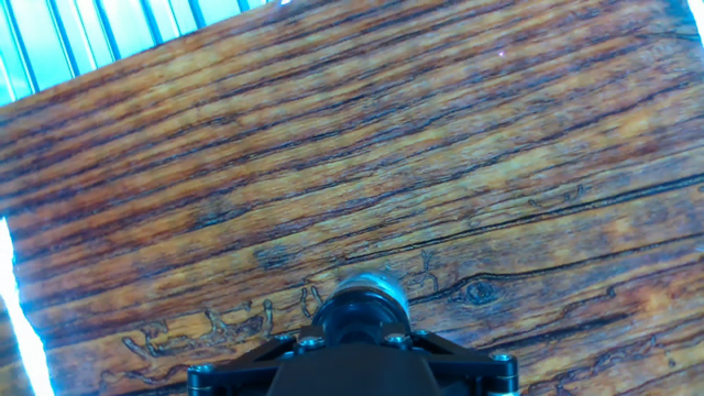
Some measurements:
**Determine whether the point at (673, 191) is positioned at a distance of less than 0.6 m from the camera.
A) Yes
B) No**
A

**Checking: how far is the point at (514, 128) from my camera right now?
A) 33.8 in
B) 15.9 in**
B

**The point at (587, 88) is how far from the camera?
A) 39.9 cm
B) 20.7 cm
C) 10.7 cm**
A

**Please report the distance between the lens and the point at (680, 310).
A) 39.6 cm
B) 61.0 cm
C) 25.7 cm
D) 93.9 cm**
A

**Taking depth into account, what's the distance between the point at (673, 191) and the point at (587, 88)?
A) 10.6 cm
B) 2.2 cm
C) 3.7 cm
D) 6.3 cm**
A

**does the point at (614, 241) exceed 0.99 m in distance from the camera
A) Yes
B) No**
B

